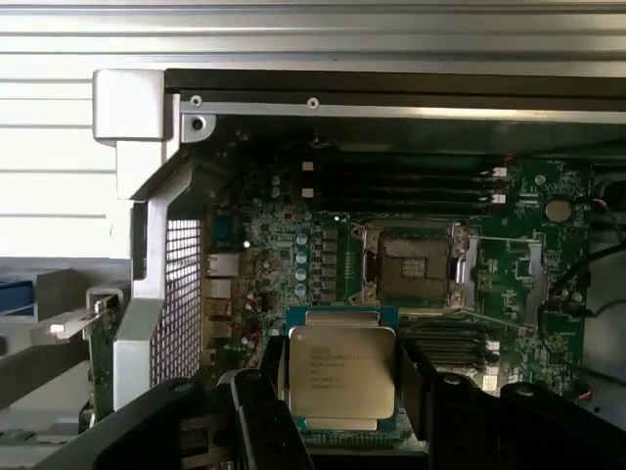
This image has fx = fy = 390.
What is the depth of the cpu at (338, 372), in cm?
13.5
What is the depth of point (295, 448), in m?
0.071
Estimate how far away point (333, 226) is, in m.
0.320
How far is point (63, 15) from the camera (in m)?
0.337
